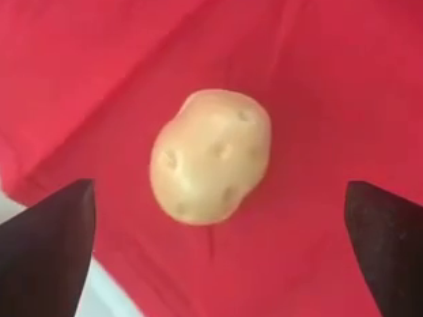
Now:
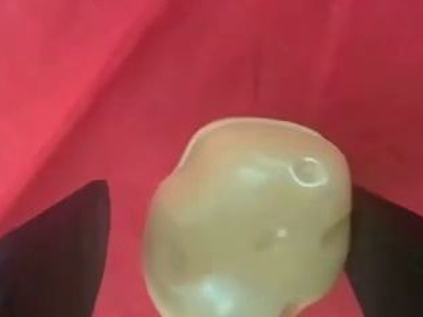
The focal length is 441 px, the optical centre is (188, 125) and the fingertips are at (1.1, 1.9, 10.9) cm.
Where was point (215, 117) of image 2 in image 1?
[200, 88]
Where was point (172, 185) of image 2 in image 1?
[171, 124]
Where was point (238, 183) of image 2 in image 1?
[206, 120]
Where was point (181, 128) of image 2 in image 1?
[181, 93]
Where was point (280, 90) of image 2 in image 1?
[242, 77]
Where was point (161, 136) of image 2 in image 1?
[168, 97]
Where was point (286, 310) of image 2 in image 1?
[227, 193]
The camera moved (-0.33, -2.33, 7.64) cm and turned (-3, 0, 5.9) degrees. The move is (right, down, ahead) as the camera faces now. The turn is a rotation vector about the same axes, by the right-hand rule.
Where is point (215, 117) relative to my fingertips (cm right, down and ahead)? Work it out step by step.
In image 1: (200, 88)
Lens distortion: small
Corrected for the turn = (200, 88) rotated by (3, 0, -5.9) degrees = (195, 64)
Parallax in y = 64 - 117 = -53 px
Pixels from centre = 64 - 125 = -61 px
Depth = (focal length * move down - pixels from centre * move ahead) / parallax = (441 * (-2.33) - (-61) * 7.64) / (-53) = (-1027.53 - (-466.04)) / (-53) = -561.49 / (-53) = 10.6 cm
Right of the camera = (x - centre x) * depth / focal length = (215 - 188) * 10.6 / 441 = 0.6 cm
Down from the camera = (y - centre y) * depth / focal length = (117 - 125) * 10.6 / 441 = -0.2 cm
Offset = (right, down, depth) - fingertips = (0.6, -0.2, 10.6) - (1.1, 1.9, 10.9) = (-0.5, -2.1, -0.3) cm
Between the fingers? no
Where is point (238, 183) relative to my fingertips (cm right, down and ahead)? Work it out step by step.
In image 1: (206, 120)
Lens distortion: small
Corrected for the turn = (206, 120) rotated by (3, 0, -5.9) degrees = (204, 95)
Parallax in y = 95 - 183 = -88 px
Pixels from centre = 95 - 125 = -30 px
Depth = (focal length * move down - pixels from centre * move ahead) / parallax = (441 * (-2.33) - (-30) * 7.64) / (-88) = (-1027.53 - (-229.2)) / (-88) = -798.33 / (-88) = 9.1 cm
Right of the camera = (x - centre x) * depth / focal length = (238 - 188) * 9.1 / 441 = 1.0 cm
Down from the camera = (y - centre y) * depth / focal length = (183 - 125) * 9.1 / 441 = 1.2 cm
Offset = (right, down, depth) - fingertips = (1.0, 1.2, 9.1) - (1.1, 1.9, 10.9) = (-0.1, -0.7, -1.8) cm
Between the fingers? maybe
